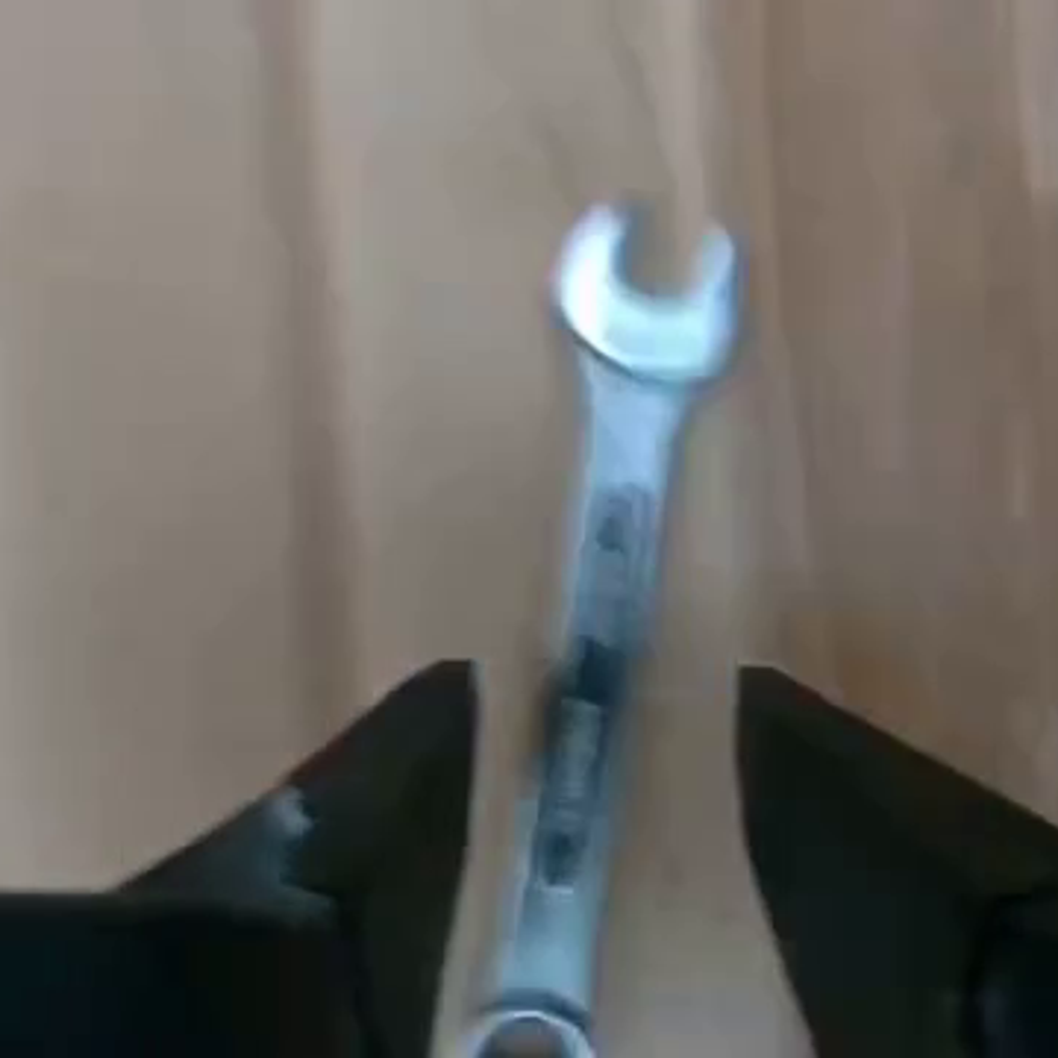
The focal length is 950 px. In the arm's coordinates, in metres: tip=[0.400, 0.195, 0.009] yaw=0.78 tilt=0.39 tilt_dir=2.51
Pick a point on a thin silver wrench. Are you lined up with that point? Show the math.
Thin silver wrench: at (603, 592)
Where the gripper would land: (608, 680)
Gap right in the image ≈ -0.001 m
Gap up in the image ≈ 0.012 m
Image right, in the arm's axes = (cos(yaw), sin(yaw)) = (cos(0.78), sin(0.78)) = (0.711, 0.703)
Image up, in the arm's axes = (-sin(yaw), cos(yaw)) = (-0.703, 0.711)
Move = gap right × image right + gap up × image up = -0.001 × (0.711, 0.703) + 0.012 × (-0.703, 0.711) = (-0.009, 0.008) m
New position = tip + move = (0.400, 0.195) + (-0.009, 0.008) = (0.391, 0.203) m
Distance to move = √((-0.009)² + 0.008²) = 0.012 m
Lined up (within 0.02 m)? 0.012 < 0.02, so yes
